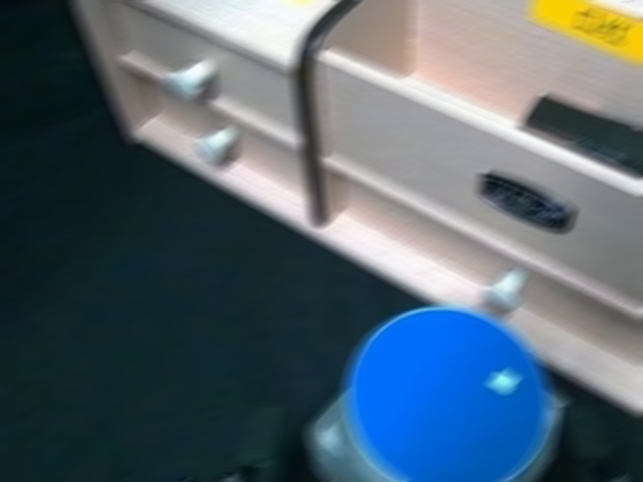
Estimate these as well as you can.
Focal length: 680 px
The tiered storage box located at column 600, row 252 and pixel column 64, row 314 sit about 196 millimeters from each other.
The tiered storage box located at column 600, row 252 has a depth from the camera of 195 millimeters.
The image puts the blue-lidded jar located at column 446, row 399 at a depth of 179 millimeters.
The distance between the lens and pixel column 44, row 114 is 342 millimeters.
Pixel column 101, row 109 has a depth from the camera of 341 millimeters.
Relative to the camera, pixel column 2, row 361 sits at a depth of 258 millimeters.
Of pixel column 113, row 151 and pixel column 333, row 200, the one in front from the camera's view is pixel column 333, row 200.
